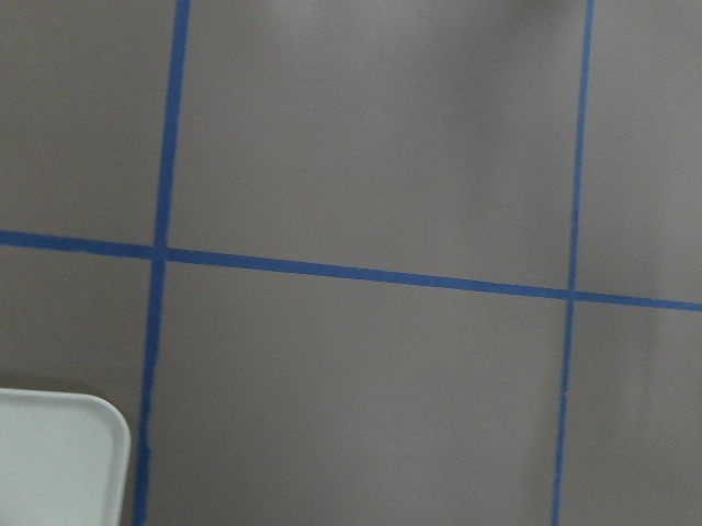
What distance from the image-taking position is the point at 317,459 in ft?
1.40

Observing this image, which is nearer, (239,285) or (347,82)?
(239,285)

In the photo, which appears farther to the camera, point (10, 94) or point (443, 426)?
point (443, 426)

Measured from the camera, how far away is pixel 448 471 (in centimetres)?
47.4

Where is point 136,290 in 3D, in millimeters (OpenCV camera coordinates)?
(-157, 18, 372)

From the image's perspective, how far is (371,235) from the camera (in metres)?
0.44

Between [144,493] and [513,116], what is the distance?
0.46m

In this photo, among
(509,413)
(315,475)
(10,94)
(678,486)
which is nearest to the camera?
(10,94)

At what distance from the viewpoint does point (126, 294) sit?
14.56 inches

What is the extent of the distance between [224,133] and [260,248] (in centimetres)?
9.3

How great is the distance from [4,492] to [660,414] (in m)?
0.64

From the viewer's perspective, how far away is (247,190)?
402 mm

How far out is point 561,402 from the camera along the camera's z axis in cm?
52.5

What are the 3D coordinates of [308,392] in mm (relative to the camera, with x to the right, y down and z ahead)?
(-36, 105, 422)

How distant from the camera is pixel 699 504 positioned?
606 mm

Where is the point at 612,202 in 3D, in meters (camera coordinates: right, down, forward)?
(0.282, -0.069, 0.550)

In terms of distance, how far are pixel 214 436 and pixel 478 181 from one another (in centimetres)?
32.3

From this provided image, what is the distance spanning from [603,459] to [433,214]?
0.33m

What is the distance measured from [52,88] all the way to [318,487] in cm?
36.4

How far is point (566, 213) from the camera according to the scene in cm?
52.5

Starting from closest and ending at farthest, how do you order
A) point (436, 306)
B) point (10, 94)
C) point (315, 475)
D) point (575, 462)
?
point (10, 94) < point (315, 475) < point (436, 306) < point (575, 462)

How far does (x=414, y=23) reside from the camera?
0.46m
